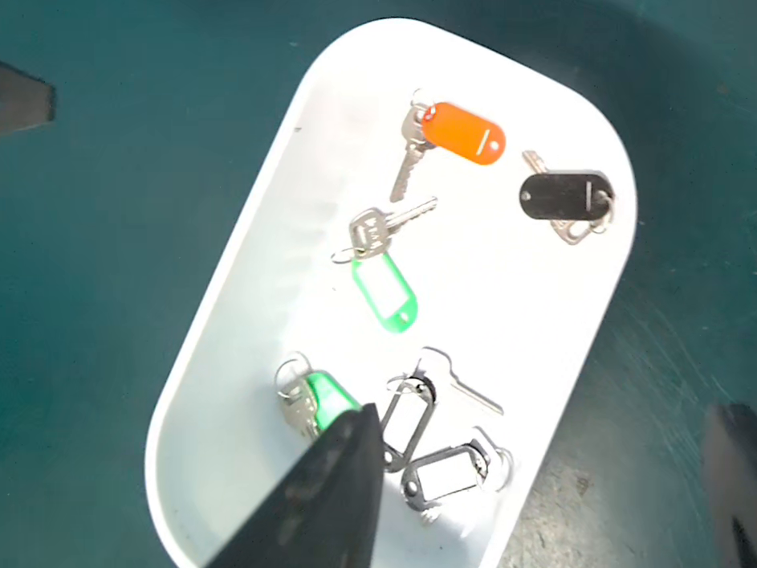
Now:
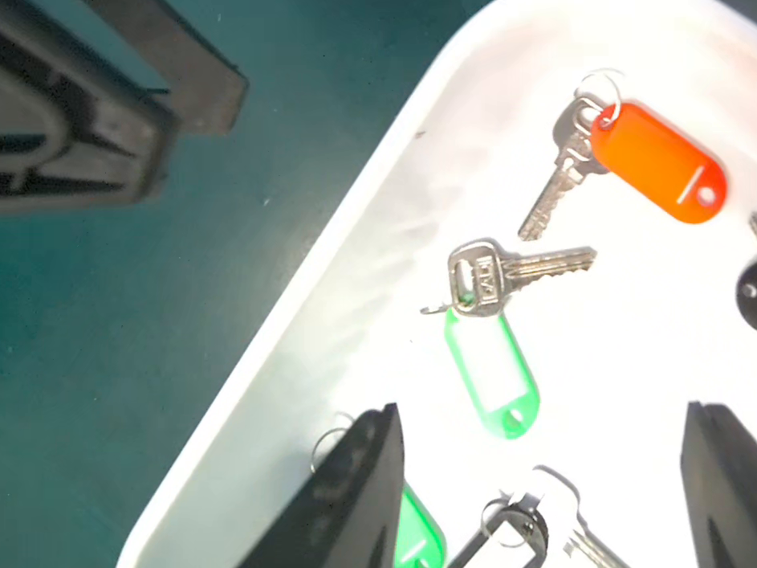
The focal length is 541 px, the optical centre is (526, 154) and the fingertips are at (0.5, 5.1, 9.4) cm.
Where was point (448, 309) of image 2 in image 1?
[352, 259]
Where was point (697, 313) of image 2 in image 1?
[504, 221]
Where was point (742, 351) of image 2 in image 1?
[530, 236]
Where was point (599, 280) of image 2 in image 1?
[444, 216]
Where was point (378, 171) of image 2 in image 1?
[275, 156]
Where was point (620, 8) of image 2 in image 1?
[399, 44]
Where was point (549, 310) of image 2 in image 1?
[416, 242]
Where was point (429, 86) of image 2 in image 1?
[298, 102]
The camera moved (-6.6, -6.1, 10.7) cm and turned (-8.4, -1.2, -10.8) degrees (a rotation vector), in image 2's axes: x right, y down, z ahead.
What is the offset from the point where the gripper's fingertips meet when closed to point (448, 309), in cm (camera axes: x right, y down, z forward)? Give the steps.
Match in image 1: (352, 259)
Lens distortion: small
With the camera's turn undone = (352, 259) rotated by (8.4, 1.2, 10.8) degrees = (358, 146)
Disparity in y = 146 - 309 = -163 px
Pixels from centre = 146 - 154 = -8 px
Depth = (focal length * move down - pixels from centre * move ahead) / disparity = (541 * (-6.1) - (-8) * 10.7) / (-163) = (-3300.1 - (-85.6)) / (-163) = -3214.5 / (-163) = 19.7 cm
Right of the camera ≈ -2.9 cm
Down from the camera ≈ 5.3 cm
From the fingertips = (right, down, depth) - fingertips = (-2.9, 5.3, 19.7) - (0.5, 5.1, 9.4) = (-3.4, 0.2, 10.3) cm
Between the fingers? no
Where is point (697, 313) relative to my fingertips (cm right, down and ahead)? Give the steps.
Match in image 1: (504, 221)
Lens distortion: small
With the camera's turn undone = (504, 221) rotated by (8.4, 1.2, 10.8) degrees = (511, 138)
Disparity in x = 511 - 697 = -186 px
Pixels from centre = 511 - 526 = -15 px
Depth = (focal length * move right - pixels from centre * move ahead) / disparity = (541 * (-6.6) - (-15) * 10.7) / (-186) = (-3570.6 - (-160.5)) / (-186) = -3410.1 / (-186) = 18.3 cm
Right of the camera ≈ 5.8 cm
Down from the camera ≈ 5.0 cm
From the fingertips = (right, down, depth) - fingertips = (5.8, 5.0, 18.3) - (0.5, 5.1, 9.4) = (5.3, -0.1, 8.9) cm
Between the fingers? no
